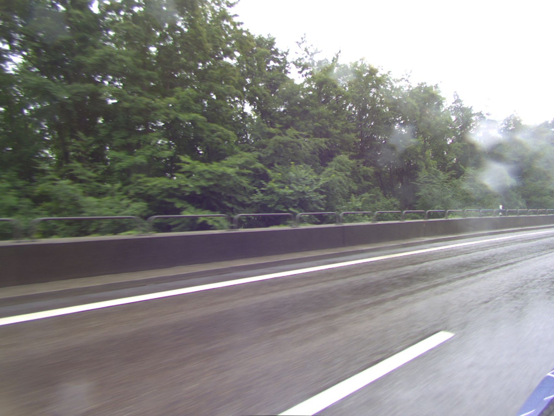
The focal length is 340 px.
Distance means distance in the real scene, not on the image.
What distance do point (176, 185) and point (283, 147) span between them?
28.6ft

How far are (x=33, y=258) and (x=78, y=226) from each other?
829cm

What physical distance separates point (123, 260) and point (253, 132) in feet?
52.1

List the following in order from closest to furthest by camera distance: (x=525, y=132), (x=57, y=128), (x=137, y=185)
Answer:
(x=137, y=185)
(x=57, y=128)
(x=525, y=132)

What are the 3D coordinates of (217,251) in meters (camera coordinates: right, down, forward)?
(-1.43, 1.01, 8.31)

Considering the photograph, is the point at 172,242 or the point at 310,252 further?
the point at 310,252

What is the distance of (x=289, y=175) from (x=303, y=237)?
8.48m

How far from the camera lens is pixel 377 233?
40.8 feet

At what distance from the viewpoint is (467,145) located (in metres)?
43.7

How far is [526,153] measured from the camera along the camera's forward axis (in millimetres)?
47769

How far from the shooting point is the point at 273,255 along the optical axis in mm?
9157

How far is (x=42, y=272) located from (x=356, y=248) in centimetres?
812

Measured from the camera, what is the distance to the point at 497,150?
44339 mm

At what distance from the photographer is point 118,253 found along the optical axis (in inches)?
272

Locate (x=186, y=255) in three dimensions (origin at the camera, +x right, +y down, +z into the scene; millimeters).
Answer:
(-2024, 1026, 7758)

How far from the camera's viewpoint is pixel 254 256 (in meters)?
8.93

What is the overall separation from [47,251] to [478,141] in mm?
48274

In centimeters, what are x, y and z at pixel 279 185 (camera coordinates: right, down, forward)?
(13, -112, 1788)

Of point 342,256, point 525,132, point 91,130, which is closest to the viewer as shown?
point 342,256

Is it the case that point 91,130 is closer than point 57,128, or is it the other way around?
point 91,130

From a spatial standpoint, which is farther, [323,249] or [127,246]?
[323,249]

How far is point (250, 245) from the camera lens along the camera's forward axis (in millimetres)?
8930

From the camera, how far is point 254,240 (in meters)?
9.02
